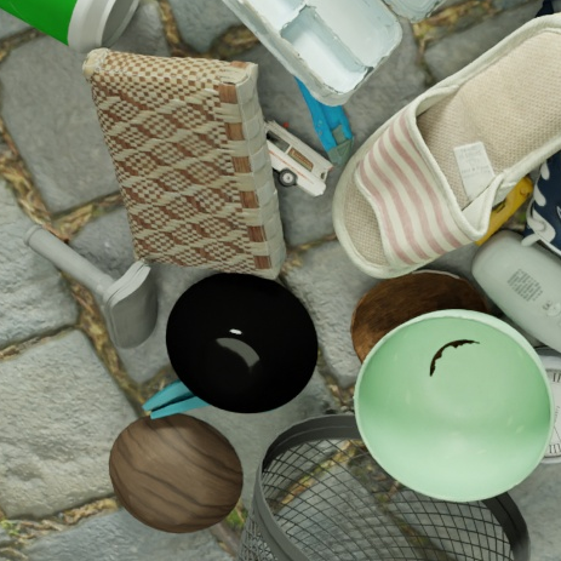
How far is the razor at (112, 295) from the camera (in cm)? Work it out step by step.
Edges: (36, 224), (141, 344)
Real size across the view ≈ 12.6 cm
Apparent size = √((141 - 36)² + (344 - 224)²) = 159 px
Focal length ≈ 1110 px
Distance from the camera = focal length · real size / apparent size = 1110 · 12.6 / 159 = 88.0 cm
